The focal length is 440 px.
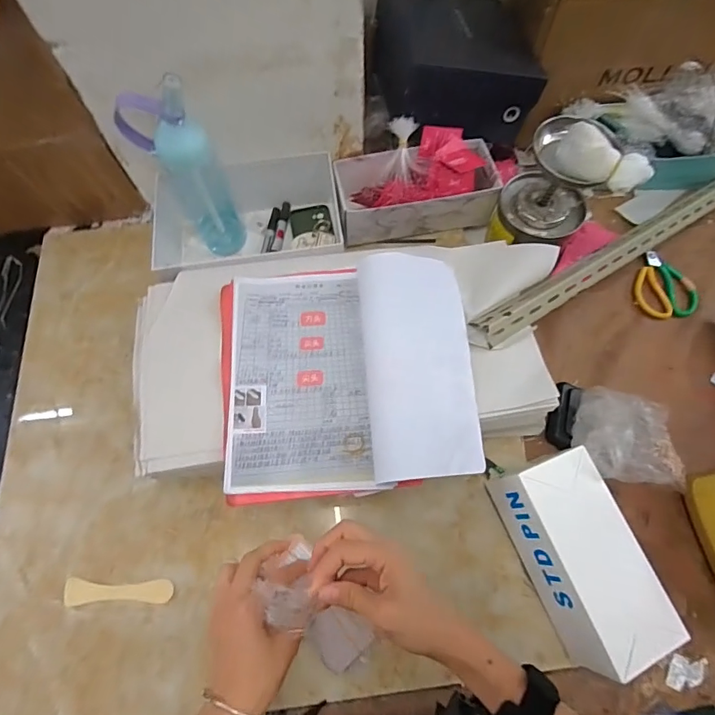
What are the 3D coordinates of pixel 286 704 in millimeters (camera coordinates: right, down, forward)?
(-91, 444, 563)

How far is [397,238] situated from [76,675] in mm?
817

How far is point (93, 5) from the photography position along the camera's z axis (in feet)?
1.710

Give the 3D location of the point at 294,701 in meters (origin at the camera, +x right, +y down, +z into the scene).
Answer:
(-0.081, 0.440, 0.564)

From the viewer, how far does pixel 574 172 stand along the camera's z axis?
2.030 ft

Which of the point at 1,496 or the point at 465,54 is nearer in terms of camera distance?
the point at 1,496

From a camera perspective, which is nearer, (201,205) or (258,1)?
(258,1)

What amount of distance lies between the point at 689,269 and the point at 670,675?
0.657 m

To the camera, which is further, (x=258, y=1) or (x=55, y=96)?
(x=55, y=96)

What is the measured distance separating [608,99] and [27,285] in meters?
1.146

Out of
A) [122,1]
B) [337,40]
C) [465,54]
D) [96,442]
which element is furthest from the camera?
[465,54]

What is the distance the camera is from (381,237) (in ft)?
2.626

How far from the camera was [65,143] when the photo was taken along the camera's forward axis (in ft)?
2.461

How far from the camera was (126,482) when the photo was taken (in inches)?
25.95

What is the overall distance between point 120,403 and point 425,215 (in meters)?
0.606

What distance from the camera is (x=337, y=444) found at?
1.867ft

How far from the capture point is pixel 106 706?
21.98 inches

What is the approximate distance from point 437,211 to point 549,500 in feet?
1.645

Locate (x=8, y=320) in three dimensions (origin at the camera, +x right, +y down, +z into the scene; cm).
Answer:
(-62.7, -6.6, 77.8)

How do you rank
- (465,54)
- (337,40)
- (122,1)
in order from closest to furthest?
(122,1)
(337,40)
(465,54)

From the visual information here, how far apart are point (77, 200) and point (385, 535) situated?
2.750 feet

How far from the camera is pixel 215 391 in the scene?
0.628 m

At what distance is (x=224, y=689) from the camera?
13.98 inches
